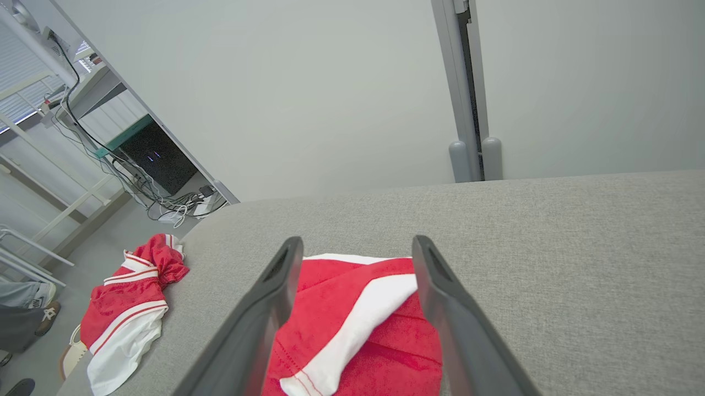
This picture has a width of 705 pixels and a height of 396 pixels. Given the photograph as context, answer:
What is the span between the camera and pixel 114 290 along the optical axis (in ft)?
1.25

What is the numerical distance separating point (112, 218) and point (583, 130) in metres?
2.80

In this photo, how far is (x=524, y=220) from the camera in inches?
10.66

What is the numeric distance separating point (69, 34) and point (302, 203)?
1131mm

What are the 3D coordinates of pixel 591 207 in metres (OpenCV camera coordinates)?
(0.228, 0.009, 0.255)

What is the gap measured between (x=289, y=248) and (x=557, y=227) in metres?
0.26

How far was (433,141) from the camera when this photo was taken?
0.65 meters

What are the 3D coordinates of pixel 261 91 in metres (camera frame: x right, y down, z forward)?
(-0.236, -0.281, 0.715)

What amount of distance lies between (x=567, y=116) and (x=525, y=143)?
0.09 meters

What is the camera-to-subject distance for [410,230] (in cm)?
31.9

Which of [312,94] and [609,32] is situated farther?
[312,94]

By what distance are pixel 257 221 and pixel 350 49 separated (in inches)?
15.57

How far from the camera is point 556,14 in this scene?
404 millimetres

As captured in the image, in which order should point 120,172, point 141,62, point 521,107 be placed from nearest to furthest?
point 521,107
point 141,62
point 120,172

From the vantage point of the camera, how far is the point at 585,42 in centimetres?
41.3

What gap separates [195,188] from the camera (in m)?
1.68

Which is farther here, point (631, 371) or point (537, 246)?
point (537, 246)

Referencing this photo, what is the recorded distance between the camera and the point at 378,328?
0.19 meters

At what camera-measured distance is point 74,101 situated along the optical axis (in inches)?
42.30

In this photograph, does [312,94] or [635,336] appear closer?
[635,336]

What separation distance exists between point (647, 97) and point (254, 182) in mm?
1049

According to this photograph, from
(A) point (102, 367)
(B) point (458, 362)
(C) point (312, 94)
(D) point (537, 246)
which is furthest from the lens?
(C) point (312, 94)

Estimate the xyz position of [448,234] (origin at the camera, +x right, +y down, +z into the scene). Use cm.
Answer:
(10.3, 3.9, 29.2)
